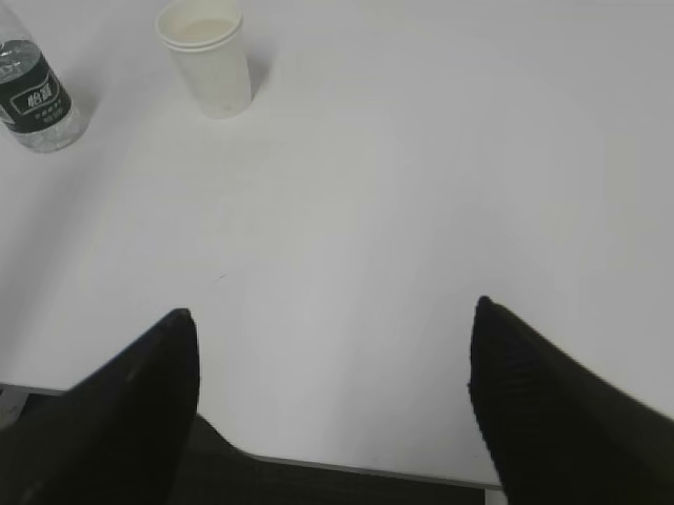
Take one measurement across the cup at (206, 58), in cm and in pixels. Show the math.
Actual span ≈ 5.2 cm
Edge pixels: (176, 62), (245, 54)
Apparent span = √((245 - 176)² + (62 - 54)²) = 69 px
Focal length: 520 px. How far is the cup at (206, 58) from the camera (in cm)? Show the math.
Distance from the camera = focal length × actual span / apparent span = 520 × 5.2 / 69 = 39.2 cm
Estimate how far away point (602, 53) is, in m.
0.445
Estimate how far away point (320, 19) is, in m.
0.489
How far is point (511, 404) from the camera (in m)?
0.098
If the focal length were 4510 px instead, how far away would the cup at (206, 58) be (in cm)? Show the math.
Distance from the camera = focal length × actual span / apparent span = 4510 × 5.2 / 69 = 339.9 cm
